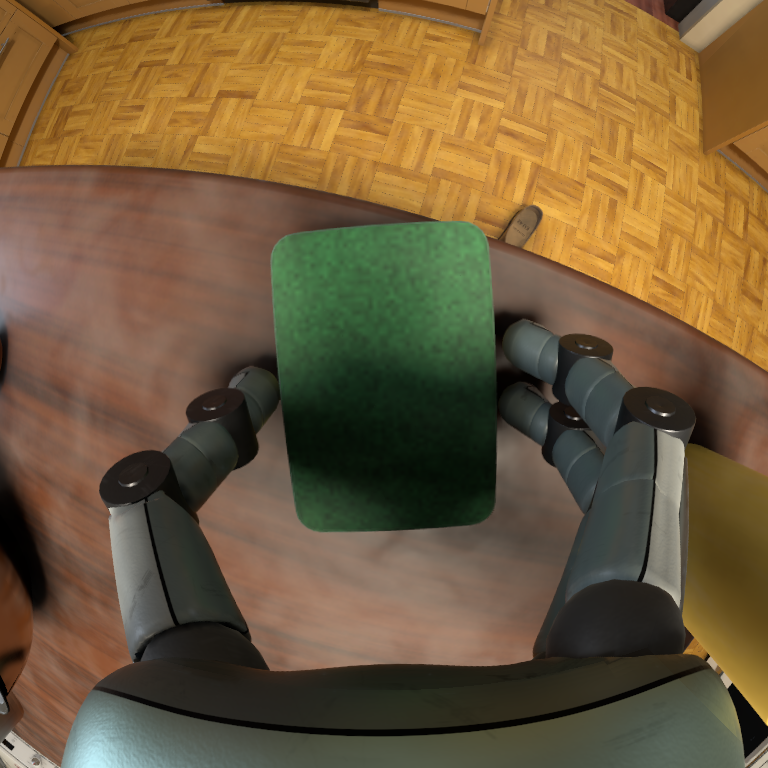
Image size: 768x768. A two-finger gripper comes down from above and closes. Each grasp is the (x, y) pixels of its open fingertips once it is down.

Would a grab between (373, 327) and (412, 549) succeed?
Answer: No

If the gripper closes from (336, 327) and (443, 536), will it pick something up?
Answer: No

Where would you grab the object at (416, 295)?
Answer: [[268, 383], [508, 368]]

